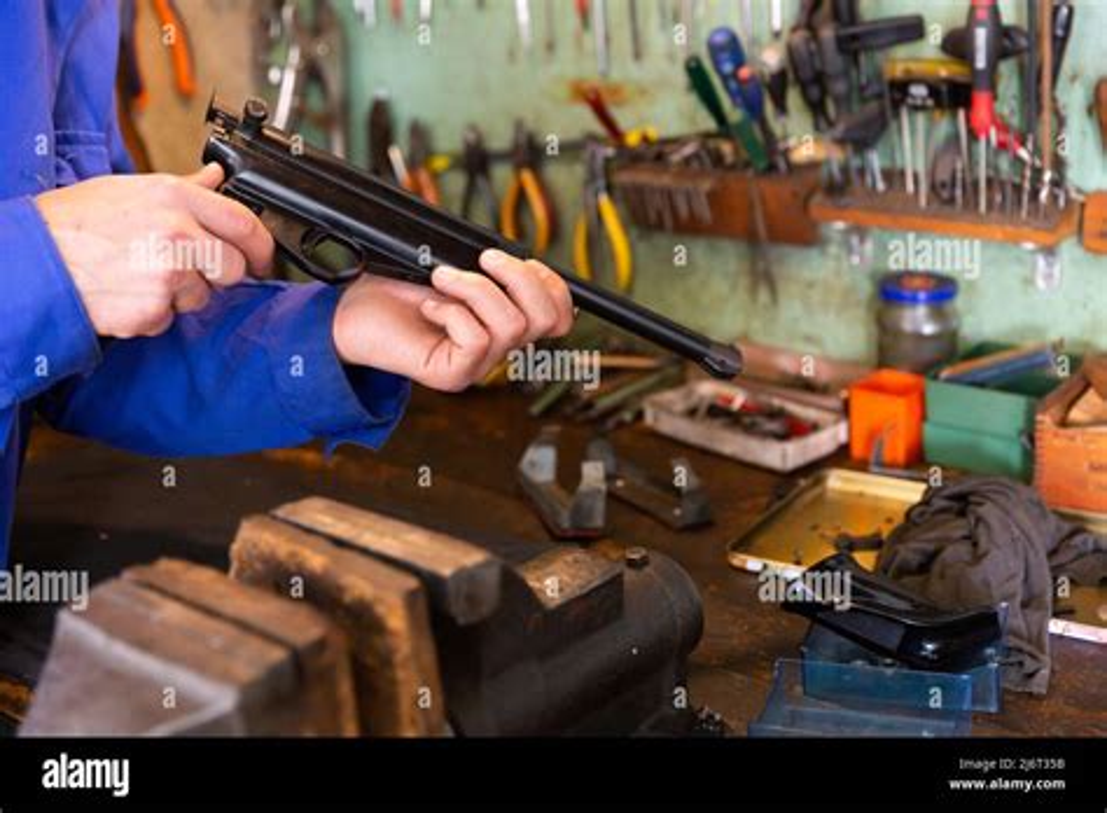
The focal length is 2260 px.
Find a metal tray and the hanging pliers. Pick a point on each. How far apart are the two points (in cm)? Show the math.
Metal tray: pixel (823, 519), depth ≈ 226.4 cm
Hanging pliers: pixel (601, 220), depth ≈ 265.5 cm
Gap in the image plane ≈ 39.4 cm
Depth gap = 265.5 - 226.4 = 39.1 cm
Distance = sqrt(gap in the image plane^2 + depth gap^2) = sqrt(39.4^2 + 39.1^2) = 55.5 cm
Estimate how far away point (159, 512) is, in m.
2.29
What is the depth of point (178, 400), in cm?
199.5
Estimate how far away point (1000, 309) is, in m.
2.45
